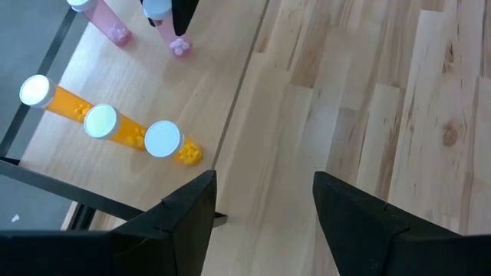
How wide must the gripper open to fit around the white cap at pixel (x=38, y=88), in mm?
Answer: around 25 mm
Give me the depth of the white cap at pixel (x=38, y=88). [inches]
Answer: around 7.7 in
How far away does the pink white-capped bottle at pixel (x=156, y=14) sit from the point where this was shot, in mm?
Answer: around 204 mm
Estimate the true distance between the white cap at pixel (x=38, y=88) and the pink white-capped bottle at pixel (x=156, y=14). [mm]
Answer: around 111 mm
